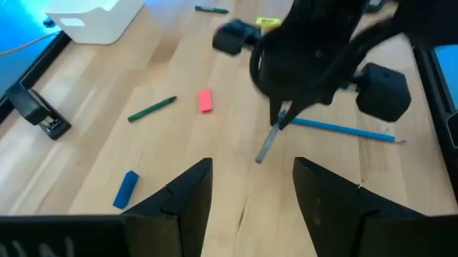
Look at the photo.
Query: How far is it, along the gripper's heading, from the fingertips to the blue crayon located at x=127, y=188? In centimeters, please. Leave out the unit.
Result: 16.7
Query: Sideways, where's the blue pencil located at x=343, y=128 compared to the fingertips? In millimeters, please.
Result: right by 145
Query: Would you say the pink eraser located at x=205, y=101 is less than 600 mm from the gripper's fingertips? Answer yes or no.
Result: yes
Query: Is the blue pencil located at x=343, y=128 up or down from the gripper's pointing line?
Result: down
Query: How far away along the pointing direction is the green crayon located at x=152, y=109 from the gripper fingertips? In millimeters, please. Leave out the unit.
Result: 282
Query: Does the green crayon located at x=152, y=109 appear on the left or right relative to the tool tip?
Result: left
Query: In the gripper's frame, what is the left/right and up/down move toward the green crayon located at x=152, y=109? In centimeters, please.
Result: left by 14.5, down by 4.4
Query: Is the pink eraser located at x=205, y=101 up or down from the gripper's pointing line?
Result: down
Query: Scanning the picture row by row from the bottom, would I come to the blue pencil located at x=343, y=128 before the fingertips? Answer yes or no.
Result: no
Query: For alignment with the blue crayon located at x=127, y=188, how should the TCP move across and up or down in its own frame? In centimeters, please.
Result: left by 15.0, down by 12.3
